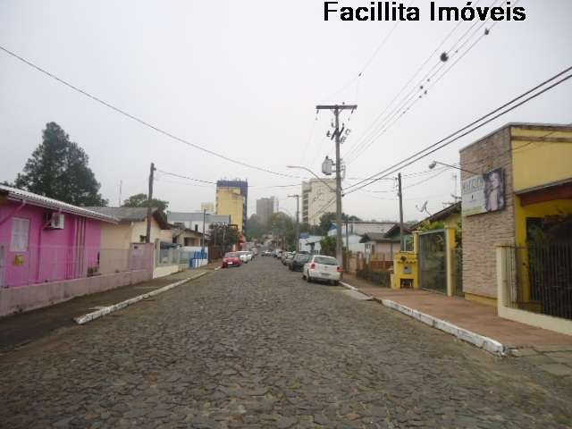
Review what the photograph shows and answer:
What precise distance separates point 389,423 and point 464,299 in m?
11.5

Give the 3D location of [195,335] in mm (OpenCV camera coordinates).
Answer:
(-1778, 2373, 7750)

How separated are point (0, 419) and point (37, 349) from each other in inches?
140

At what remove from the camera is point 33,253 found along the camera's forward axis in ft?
39.5

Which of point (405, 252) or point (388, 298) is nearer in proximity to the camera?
point (388, 298)

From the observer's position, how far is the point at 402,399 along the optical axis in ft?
15.0

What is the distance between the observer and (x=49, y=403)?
172 inches

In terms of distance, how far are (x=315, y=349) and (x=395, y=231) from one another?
28.7 meters

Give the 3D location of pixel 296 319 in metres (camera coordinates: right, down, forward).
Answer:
(0.25, 2.58, 9.73)

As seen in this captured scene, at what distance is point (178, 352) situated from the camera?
646 cm

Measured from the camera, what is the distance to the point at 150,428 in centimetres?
370

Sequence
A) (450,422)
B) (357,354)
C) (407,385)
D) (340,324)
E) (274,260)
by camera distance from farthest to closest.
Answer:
(274,260) → (340,324) → (357,354) → (407,385) → (450,422)

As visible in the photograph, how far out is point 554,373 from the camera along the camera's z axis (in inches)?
240

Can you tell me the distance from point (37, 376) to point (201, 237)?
1941 inches

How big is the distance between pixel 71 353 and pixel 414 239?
16.1 meters

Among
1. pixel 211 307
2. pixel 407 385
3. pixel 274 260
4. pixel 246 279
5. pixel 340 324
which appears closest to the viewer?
pixel 407 385

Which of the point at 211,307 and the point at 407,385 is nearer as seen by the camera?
the point at 407,385

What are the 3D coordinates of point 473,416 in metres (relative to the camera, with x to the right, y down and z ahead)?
(1.99, 2.14, 4.20)

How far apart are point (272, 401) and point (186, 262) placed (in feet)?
106

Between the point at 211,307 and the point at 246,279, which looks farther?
the point at 246,279

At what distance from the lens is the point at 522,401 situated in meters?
4.80

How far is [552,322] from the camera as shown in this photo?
8688 mm

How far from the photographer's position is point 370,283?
22.4m
